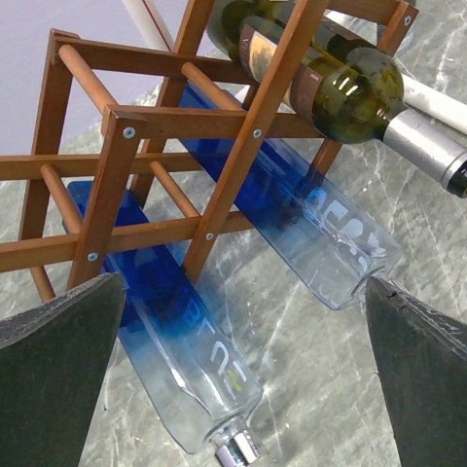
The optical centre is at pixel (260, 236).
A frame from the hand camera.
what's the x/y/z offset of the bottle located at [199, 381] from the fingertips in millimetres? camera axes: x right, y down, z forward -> (-38, 89, 158)
